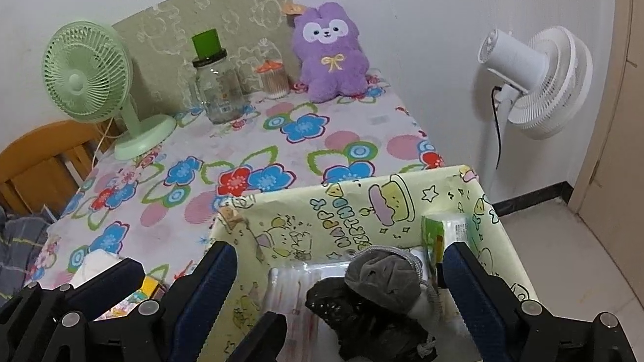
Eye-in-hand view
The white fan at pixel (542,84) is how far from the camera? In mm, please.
548 millimeters
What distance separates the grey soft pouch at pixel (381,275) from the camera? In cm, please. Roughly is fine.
20 centimeters
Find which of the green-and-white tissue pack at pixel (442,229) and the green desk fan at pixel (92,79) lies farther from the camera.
The green desk fan
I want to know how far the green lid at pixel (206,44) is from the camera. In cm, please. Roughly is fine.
51 centimeters
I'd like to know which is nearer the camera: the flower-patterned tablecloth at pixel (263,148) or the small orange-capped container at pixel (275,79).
The flower-patterned tablecloth
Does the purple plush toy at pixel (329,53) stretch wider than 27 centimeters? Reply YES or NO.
NO
